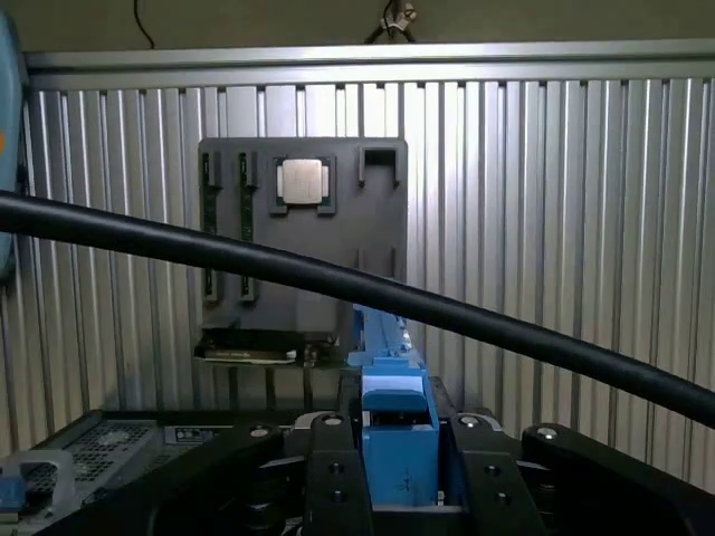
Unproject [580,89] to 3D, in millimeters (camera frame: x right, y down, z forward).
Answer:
(223, -183, 436)

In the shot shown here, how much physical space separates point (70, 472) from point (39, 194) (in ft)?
0.928

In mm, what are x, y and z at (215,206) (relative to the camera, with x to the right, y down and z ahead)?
(-139, -65, 428)

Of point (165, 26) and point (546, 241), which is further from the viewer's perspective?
point (165, 26)

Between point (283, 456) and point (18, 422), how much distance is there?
1.683ft

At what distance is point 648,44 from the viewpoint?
1.408 feet

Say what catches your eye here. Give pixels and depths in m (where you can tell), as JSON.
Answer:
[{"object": "black cable", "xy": [469, 318]}, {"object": "disk", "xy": [398, 441], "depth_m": 0.112}]

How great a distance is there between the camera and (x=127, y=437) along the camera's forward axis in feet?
1.386

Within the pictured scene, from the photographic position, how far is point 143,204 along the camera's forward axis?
1.460 ft

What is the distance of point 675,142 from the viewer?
436 mm

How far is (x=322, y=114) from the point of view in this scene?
435 mm

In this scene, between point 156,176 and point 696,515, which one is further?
point 156,176

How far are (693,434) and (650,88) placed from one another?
35.9 cm

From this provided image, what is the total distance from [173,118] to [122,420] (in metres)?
0.316

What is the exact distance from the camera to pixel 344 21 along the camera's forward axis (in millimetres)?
1233

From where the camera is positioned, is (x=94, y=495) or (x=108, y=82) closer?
(x=94, y=495)

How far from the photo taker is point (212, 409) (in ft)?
1.507

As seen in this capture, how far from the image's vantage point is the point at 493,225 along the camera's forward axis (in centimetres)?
44.1
